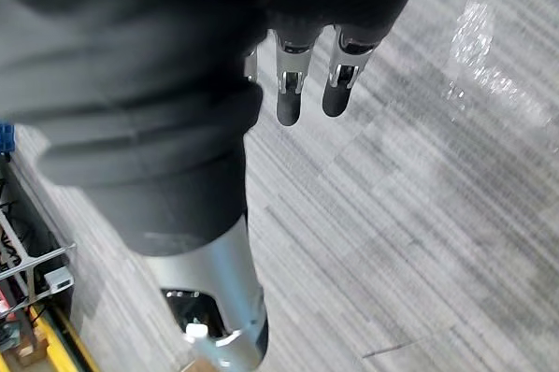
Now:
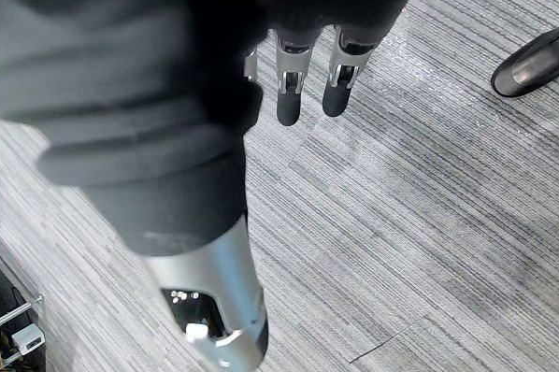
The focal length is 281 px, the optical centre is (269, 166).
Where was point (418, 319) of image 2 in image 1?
[443, 329]
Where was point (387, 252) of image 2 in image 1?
[423, 261]
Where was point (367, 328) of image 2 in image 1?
[388, 328]
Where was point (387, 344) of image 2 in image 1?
[406, 347]
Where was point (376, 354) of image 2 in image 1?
[392, 354]
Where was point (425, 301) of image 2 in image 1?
[455, 314]
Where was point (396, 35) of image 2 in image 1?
[476, 39]
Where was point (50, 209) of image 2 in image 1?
hidden
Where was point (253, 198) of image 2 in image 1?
[291, 187]
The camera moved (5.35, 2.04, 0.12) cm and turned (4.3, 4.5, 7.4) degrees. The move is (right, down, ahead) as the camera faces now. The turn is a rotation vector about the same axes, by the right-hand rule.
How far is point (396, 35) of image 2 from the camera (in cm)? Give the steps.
In image 1: (476, 39)
Lens distortion: small
With the camera's turn undone = (476, 39) rotated by (-4.3, -4.5, -7.4) degrees = (423, 47)
Disparity in x = 423 − 396 = 27 px
Pixels from centre = 423 − 269 = 154 px
Depth = (focal length × move right − pixels from centre × move ahead) / disparity = (281 × 5.35 − 154 × 0.12) / 27 = (1503.35 − 18.48) / 27 = 1484.87 / 27 = 55.0 cm
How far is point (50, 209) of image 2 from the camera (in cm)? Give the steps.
In image 1: hidden, so can't triangulate
Depth by eye ≈ 143.2 cm
